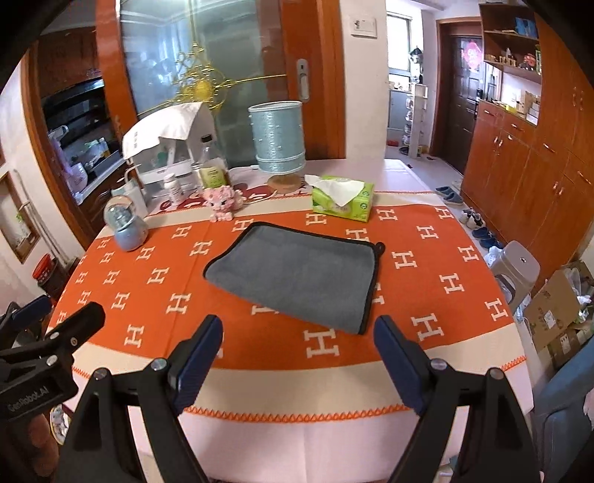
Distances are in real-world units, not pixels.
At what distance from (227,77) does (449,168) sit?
2.910m

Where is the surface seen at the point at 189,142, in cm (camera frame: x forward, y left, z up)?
(58.8, 33.8, 35.1)

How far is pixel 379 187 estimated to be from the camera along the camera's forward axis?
2.020 feet

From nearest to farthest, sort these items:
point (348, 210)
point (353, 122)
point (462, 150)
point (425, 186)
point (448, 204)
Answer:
point (348, 210) < point (425, 186) < point (353, 122) < point (448, 204) < point (462, 150)

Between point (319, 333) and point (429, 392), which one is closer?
point (429, 392)

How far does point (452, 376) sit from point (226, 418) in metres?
0.294

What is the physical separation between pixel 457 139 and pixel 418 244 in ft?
9.664

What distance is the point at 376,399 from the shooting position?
246 mm

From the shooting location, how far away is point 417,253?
0.422 meters

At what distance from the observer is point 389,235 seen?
466 millimetres

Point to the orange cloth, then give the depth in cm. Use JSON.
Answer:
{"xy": [156, 282], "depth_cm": 42.4}

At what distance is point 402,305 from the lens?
345 millimetres

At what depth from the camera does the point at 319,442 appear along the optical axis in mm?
214

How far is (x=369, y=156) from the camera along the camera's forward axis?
78.6 centimetres

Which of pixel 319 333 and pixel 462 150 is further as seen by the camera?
pixel 462 150

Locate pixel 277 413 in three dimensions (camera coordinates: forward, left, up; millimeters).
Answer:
(247, 27, -209)

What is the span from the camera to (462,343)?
27.6 cm

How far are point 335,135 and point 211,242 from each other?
0.568 m

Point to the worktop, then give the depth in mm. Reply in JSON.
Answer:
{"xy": [334, 427], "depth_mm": 227}
